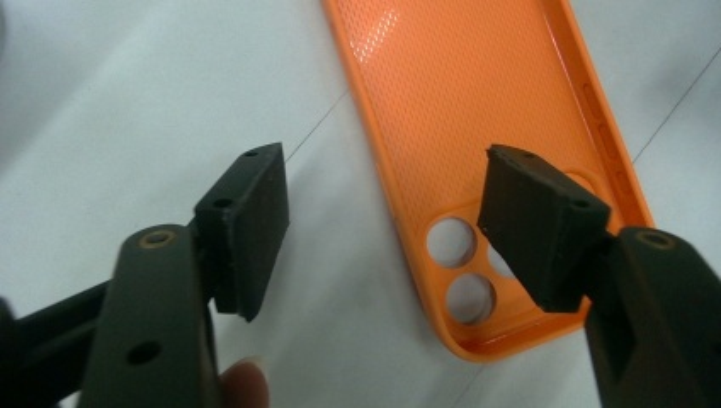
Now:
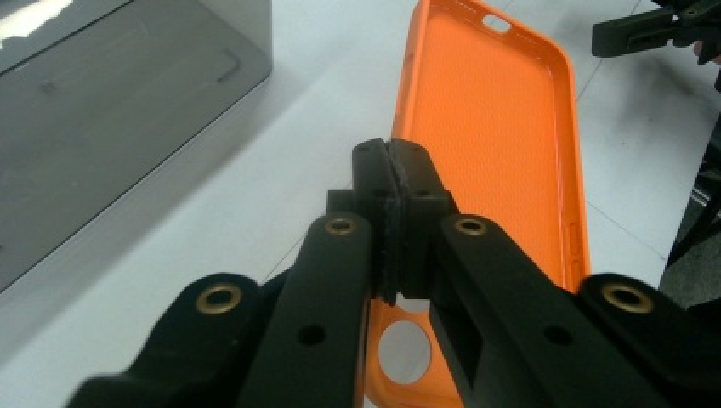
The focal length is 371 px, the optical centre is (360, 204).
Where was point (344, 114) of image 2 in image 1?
[167, 137]
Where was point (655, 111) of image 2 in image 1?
out of view
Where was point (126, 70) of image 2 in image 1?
out of view
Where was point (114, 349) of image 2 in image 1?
out of view
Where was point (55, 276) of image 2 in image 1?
out of view
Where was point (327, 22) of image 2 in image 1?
out of view
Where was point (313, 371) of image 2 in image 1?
on the gripper
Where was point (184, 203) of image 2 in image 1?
out of view
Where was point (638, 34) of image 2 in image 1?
out of view
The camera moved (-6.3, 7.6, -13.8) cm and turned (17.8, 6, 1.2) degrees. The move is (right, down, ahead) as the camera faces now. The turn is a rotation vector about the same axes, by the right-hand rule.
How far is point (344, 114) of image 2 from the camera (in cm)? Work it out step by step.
Same point in image 1: (167, 137)
Lens distortion: small
Corrected for the turn = (167, 137) rotated by (-17.8, -6, -1.2) degrees = (116, 258)
Parallax in x = 116 - 344 = -228 px
Pixels from centre = 116 - 360 = -244 px
Depth = (focal length * move right - pixels from centre * move ahead) / parallax = (371 * (-6.3) - (-244) * (-13.8)) / (-228) = (-2337.3 - 3367.2) / (-228) = -5704.5 / (-228) = 25.0 cm
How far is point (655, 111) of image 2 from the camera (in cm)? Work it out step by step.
Same point in image 1: out of view, so can't triangulate
Depth ≈ 30.7 cm
